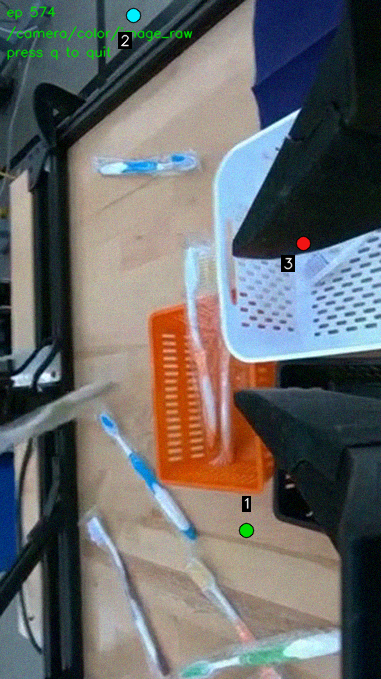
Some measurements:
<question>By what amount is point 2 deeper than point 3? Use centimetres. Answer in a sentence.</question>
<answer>Along the viewing axis, point 2 lies beyond point 3 by 186.0 cm.</answer>
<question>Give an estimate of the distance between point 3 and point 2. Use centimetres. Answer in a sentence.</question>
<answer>Measured point to point, point 3 and point 2 are 231.8 cm apart.</answer>
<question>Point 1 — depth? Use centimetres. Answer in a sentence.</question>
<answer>From the lens, point 1 is about 38.1 cm away.</answer>
